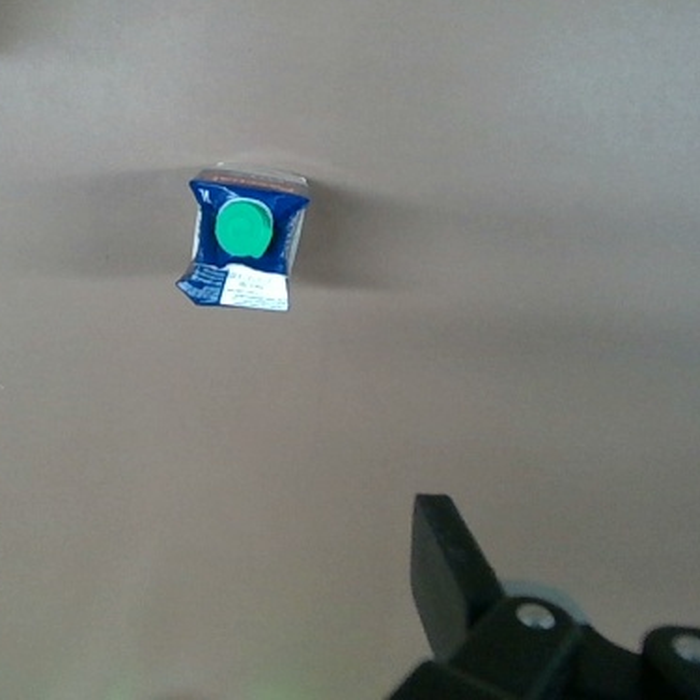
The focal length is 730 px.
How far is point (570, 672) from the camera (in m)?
0.096
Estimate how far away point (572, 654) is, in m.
0.098
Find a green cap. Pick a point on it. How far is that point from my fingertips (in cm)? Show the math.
Where the fingertips would meet: pixel (201, 533), depth: about 16.4 cm
Green cap: pixel (243, 219), depth: about 40.4 cm
Forward = object depth - fingertip depth = 40.4 - 16.4 = 24.0 cm
Right of the fingertips: about 0.9 cm
Down from the fingertips: about -8.5 cm
Straight-line distance = sqrt(forward^2 + right^2 + down^2) = sqrt(24.0^2 + 0.9^2 + (-8.5)^2) = 25.5 cm
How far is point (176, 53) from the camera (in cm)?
59.0
